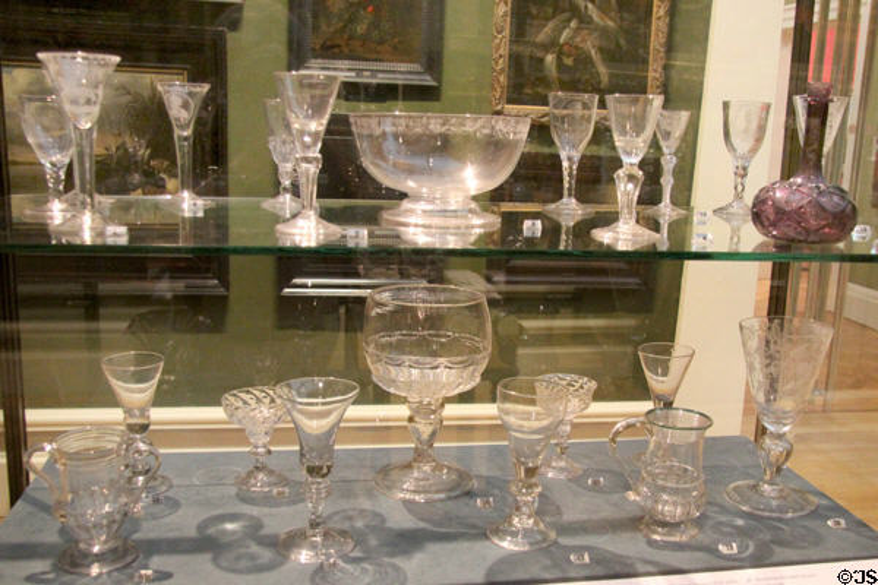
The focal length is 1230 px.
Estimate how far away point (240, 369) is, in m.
1.84
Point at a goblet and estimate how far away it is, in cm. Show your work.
Position in the image: (426, 373)
Endpoints: (422, 500), (428, 285)
Size in pixels = √((428 − 422)² + (500 − 285)²) = 215 px
Real size ≈ 25.9 cm
Distance from the camera = focal length × real size / size in pixels = 1230 × 25.9 / 215 = 148.2 cm
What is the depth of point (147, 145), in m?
1.67
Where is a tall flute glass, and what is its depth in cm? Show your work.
Position in the image: (84, 119)
Endpoints: (78, 51), (87, 242)
Size in pixels = √((87 − 78)² + (242 − 51)²) = 191 px
Real size ≈ 19.5 cm
Distance from the camera = focal length × real size / size in pixels = 1230 × 19.5 / 191 = 125.6 cm
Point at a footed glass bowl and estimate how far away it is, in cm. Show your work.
Position in the image: (439, 164)
Endpoints: (360, 158), (512, 168)
Size in pixels = √((512 − 360)² + (168 − 158)²) = 152 px
Real size ≈ 17.0 cm
Distance from the camera = focal length × real size / size in pixels = 1230 × 17.0 / 152 = 137.6 cm
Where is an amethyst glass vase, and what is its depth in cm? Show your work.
Position in the image: (807, 190)
Endpoints: (798, 242), (823, 84)
Size in pixels = √((823 − 798)² + (242 − 84)²) = 160 px
Real size ≈ 18.0 cm
Distance from the camera = focal length × real size / size in pixels = 1230 × 18.0 / 160 = 138.4 cm
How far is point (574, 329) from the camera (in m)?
1.96
